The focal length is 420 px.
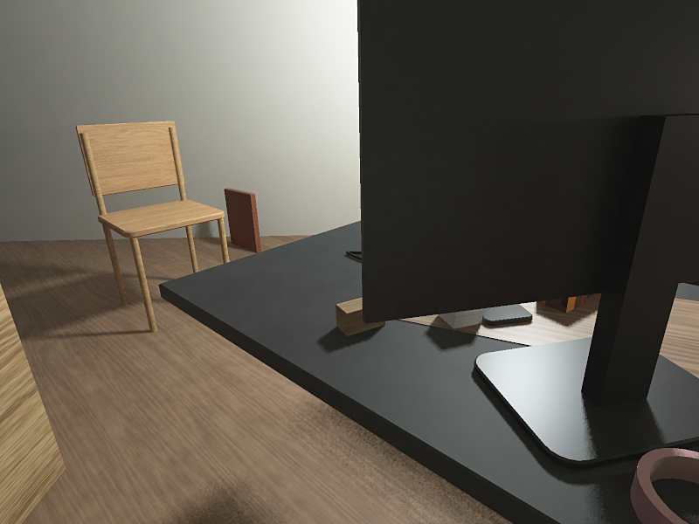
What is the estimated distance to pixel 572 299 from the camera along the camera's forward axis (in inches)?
24.05

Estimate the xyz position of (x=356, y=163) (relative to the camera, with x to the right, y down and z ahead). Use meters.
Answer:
(0.052, -0.682, 2.907)

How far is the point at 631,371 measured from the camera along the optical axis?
40.2cm

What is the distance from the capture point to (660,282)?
1.216ft

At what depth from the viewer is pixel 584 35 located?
30.7 cm

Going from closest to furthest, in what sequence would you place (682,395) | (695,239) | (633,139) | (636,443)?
(633,139) < (636,443) < (695,239) < (682,395)

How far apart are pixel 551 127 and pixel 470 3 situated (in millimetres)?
111

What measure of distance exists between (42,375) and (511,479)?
1.76m

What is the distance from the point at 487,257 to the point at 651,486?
0.679ft

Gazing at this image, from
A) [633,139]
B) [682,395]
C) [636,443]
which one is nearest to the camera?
[633,139]

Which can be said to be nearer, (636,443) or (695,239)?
(636,443)

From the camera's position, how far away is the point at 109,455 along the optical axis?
1183mm

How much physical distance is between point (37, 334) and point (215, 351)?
2.773 ft

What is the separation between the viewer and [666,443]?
14.44 inches

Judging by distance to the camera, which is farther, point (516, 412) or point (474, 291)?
point (516, 412)

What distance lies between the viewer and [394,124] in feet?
0.99

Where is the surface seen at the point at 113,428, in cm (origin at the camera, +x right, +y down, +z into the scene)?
(-72.3, 50.9, 128.2)

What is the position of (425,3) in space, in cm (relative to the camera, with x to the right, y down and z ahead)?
(5.0, -17.1, 27.7)

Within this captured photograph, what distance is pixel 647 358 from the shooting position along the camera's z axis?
1.315 feet

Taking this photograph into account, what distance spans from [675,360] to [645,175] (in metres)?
0.29

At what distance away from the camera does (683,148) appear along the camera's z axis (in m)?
0.33

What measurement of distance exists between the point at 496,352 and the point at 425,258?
22.8cm

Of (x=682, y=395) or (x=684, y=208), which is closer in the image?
(x=684, y=208)
